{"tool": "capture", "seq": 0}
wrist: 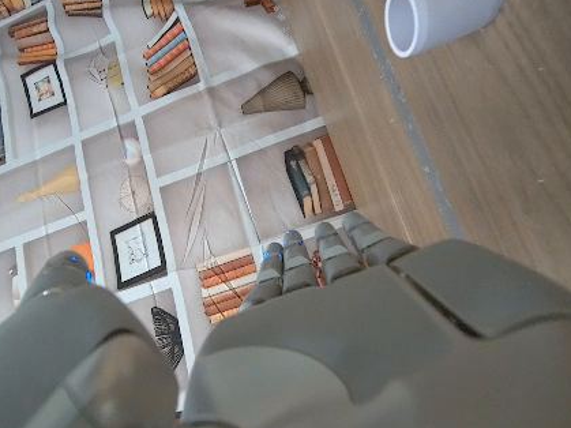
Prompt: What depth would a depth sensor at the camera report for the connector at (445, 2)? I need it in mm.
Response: 155 millimetres

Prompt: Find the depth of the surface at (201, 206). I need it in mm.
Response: 544 millimetres

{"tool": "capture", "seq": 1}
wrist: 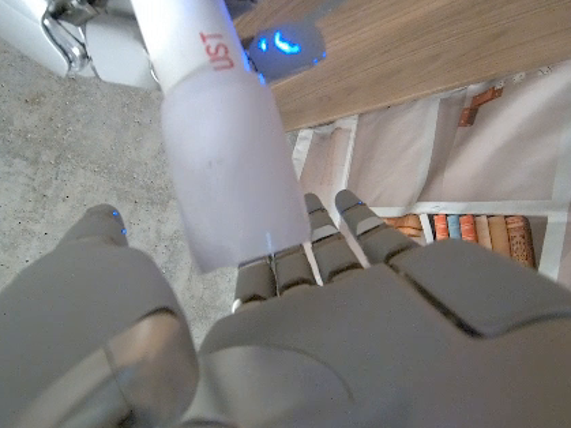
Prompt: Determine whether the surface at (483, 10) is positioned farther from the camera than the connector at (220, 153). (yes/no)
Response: yes

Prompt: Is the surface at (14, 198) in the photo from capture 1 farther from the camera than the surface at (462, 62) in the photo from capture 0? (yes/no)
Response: yes

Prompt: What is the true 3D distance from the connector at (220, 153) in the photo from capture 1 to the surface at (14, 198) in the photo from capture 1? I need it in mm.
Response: 706 millimetres

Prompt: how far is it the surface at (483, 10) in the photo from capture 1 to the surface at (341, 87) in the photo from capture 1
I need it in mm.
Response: 256 millimetres

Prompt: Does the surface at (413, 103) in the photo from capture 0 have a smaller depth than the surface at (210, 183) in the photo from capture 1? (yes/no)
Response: no

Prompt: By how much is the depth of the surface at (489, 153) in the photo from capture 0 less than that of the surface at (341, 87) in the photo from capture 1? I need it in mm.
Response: 414 millimetres

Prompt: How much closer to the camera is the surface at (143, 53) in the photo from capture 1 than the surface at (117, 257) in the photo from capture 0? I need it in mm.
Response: 424 millimetres

